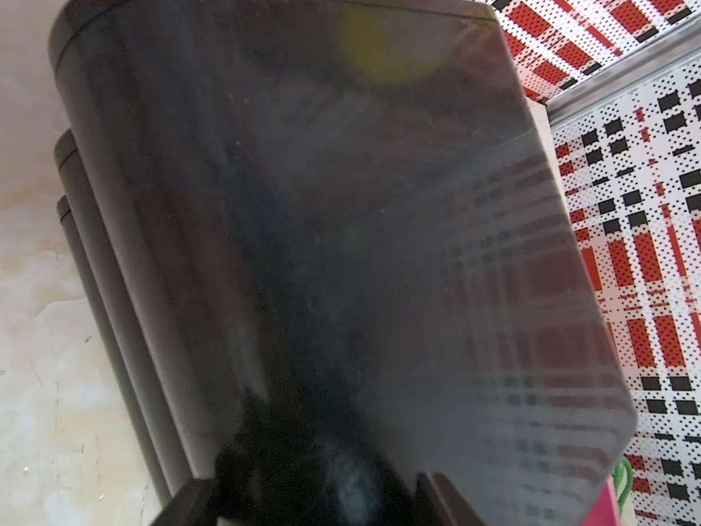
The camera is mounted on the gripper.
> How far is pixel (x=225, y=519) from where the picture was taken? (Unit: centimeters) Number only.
8.7
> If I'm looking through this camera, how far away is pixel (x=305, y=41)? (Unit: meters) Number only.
0.122
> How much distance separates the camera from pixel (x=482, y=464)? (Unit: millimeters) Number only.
119
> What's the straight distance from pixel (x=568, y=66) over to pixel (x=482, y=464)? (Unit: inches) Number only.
25.8
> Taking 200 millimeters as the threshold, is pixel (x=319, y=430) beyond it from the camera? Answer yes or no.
no
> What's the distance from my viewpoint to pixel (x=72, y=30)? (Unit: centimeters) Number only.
9.4
